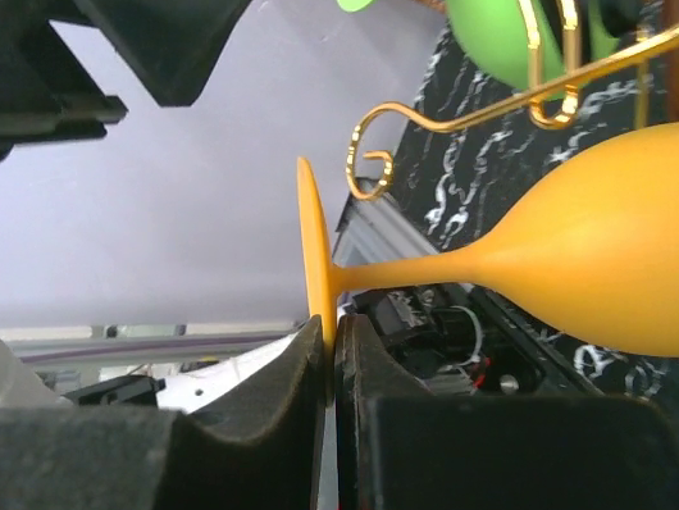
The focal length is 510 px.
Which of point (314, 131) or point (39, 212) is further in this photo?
point (314, 131)

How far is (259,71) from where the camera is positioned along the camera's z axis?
611 millimetres

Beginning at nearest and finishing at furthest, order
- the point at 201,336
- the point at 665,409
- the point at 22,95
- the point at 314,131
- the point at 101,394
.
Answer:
the point at 665,409 → the point at 22,95 → the point at 101,394 → the point at 314,131 → the point at 201,336

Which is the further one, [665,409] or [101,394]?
[101,394]

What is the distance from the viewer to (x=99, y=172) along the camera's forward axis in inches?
23.76

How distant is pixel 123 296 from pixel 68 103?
563mm

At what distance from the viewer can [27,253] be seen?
2.047ft

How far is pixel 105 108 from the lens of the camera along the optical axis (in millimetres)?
213

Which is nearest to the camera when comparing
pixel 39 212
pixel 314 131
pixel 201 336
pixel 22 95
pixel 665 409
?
pixel 665 409

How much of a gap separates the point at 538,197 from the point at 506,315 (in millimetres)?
375

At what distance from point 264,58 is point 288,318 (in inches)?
16.76

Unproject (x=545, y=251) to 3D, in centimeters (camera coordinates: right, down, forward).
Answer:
(6.1, -0.1, 14.6)

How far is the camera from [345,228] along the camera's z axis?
0.798 meters

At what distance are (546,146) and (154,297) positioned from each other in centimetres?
55.3

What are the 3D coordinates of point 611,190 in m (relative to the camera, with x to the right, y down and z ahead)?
(0.079, -0.019, 0.142)

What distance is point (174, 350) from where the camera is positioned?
2.437ft

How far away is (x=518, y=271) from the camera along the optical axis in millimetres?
151

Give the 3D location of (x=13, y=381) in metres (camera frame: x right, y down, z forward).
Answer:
(-0.214, 0.083, 0.336)

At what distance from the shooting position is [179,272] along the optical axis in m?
0.724

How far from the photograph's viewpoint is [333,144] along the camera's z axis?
706mm

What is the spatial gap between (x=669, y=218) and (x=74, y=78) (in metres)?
0.221

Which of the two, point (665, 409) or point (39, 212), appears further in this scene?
point (39, 212)

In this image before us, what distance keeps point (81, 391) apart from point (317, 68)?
446mm
